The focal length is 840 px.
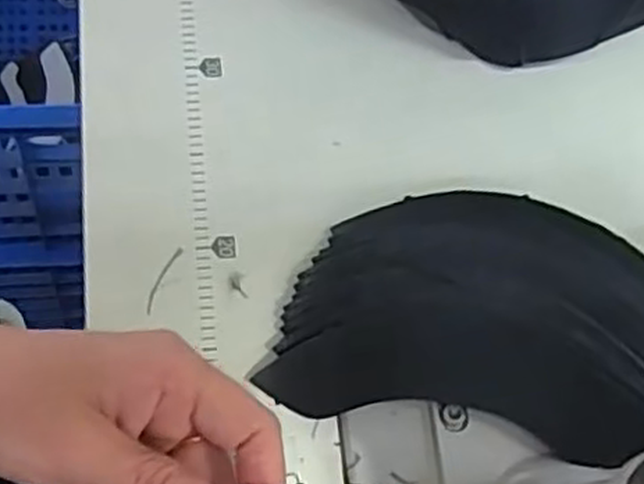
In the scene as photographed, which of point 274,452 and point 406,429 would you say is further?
point 406,429

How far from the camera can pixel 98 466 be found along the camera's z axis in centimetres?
24.7

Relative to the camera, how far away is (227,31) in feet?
1.45

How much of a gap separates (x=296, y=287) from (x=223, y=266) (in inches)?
1.43

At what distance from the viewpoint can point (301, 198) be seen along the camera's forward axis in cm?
41.7

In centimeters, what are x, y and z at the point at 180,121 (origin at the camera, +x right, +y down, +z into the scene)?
(-7.3, -6.1, 42.3)

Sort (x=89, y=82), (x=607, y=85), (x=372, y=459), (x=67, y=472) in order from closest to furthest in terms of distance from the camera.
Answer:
(x=67, y=472) < (x=372, y=459) < (x=89, y=82) < (x=607, y=85)

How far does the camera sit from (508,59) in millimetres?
461

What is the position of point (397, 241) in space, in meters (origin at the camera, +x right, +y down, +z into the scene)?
(0.033, 0.000, 0.400)

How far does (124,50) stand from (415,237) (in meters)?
0.18

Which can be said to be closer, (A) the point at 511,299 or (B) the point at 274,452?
(B) the point at 274,452

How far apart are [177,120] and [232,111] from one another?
29 millimetres

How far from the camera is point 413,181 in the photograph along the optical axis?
42.9 centimetres

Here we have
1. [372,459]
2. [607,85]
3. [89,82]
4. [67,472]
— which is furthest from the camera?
[607,85]

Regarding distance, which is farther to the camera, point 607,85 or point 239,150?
point 607,85

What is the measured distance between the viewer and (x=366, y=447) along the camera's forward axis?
37.6 cm

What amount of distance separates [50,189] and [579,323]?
0.48 metres

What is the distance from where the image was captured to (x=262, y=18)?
1.479ft

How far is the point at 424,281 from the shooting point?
15.21 inches

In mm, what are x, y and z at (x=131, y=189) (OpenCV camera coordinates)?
(-94, -26, 406)

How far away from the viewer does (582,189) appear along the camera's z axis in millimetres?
452

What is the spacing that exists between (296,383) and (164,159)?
130 mm

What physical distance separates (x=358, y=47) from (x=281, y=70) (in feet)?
0.14
